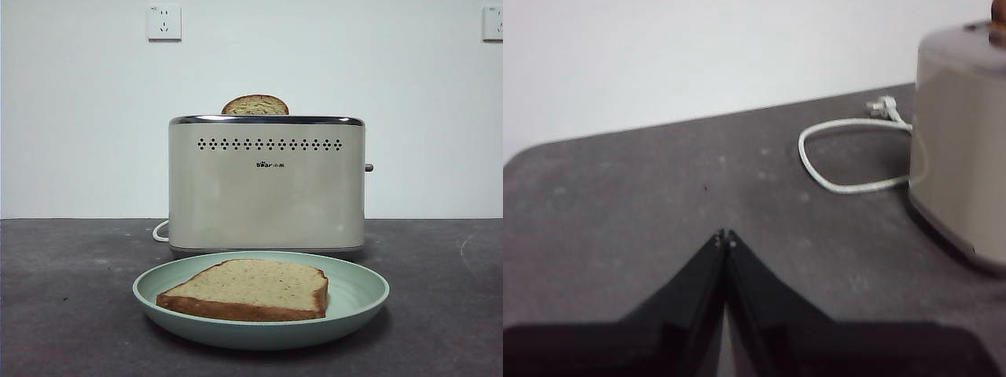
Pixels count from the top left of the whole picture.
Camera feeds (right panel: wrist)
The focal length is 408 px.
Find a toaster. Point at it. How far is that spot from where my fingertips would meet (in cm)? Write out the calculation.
Where the fingertips would meet: pixel (724, 244), depth ≈ 13.3 cm
Toaster: pixel (960, 135), depth ≈ 31.3 cm
Ahead = object depth - fingertip depth = 31.3 - 13.3 = 18.0 cm
Right of the fingertips ≈ 18.0 cm
Down from the fingertips ≈ -4.8 cm
Total distance = √(ahead² + right² + down²) = √(18.0² + 18.0² + (-4.8)²) = 25.9 cm
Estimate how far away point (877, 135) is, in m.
0.609
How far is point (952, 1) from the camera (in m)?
0.747
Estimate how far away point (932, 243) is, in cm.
38.4
